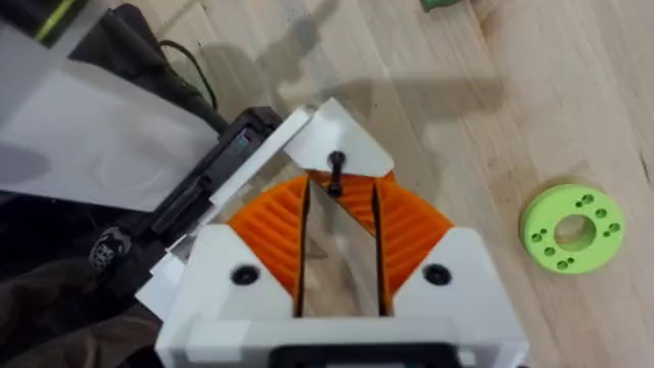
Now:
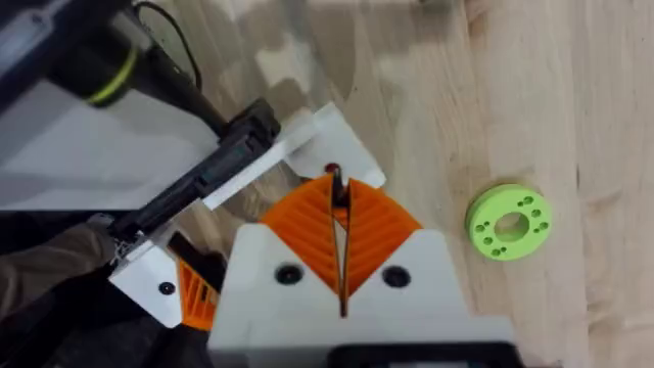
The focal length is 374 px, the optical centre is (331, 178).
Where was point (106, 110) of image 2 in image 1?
[86, 81]
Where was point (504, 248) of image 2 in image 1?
[571, 259]
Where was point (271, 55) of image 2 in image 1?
[291, 84]
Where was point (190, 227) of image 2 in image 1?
hidden
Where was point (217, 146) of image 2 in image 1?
[217, 142]
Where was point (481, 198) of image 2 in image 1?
[532, 204]
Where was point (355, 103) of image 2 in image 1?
[377, 120]
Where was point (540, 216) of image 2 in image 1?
[606, 216]
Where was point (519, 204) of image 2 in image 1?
[578, 205]
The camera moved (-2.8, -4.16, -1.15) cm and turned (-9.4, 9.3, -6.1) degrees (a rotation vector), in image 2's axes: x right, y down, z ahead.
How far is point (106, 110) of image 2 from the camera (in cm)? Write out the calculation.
In image 1: (86, 81)
Lens distortion: small
Corrected for the turn = (86, 81) rotated by (9.4, -9.3, 6.1) degrees = (-16, -43)
Shift in y = -43 - 110 = -153 px
Pixels from centre = -43 - 178 = -221 px
Depth = (focal length × move down - pixels from centre × move ahead) / shift = (374 × (-4.16) - (-221) × (-1.15)) / (-153) = (-1555.84 - 254.15) / (-153) = -1809.99 / (-153) = 11.8 cm
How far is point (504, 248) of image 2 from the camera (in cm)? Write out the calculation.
In image 1: (571, 259)
Lens distortion: small
Corrected for the turn = (571, 259) rotated by (9.4, -9.3, 6.1) degrees = (483, 212)
Shift in y = 212 - 248 = -36 px
Pixels from centre = 212 - 178 = 34 px
Depth = (focal length × move down - pixels from centre × move ahead) / shift = (374 × (-4.16) - 34 × (-1.15)) / (-36) = (-1555.84 - (-39.1)) / (-36) = -1516.74 / (-36) = 42.1 cm
